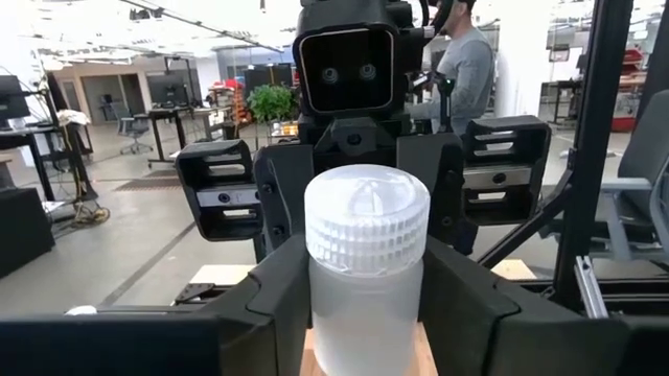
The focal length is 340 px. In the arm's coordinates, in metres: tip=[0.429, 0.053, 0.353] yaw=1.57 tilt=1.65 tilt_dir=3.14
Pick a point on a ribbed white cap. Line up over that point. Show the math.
Ribbed white cap: pixel (365, 213)
Going straight down, the gripper lands at: (368, 249)
Offset right in the picture ≈ -0.002 m
Offset up in the picture ≈ -0.025 m (measured parallel to the ground, though from here the point appears above the landing spot)
Picture right, in the arm's axes = (cos(yaw), sin(yaw)) = (cos(1.57), sin(1.57)) = (0.001, 1.000)
Picture up, in the arm's axes = (-sin(yaw), cos(yaw)) = (-1.000, 0.001)
Move = offset right × picture right + offset up × picture up = -0.002 × (0.001, 1.000) + (-0.025) × (-1.000, 0.001) = (0.025, -0.002) m
New position = tip + move = (0.429, 0.053) + (0.025, -0.002) = (0.454, 0.051) m
Distance to move = √(0.025² + (-0.002)²) = 0.025 m
Lined up already (within 0.02 m)? 0.025 ≥ 0.02, so no
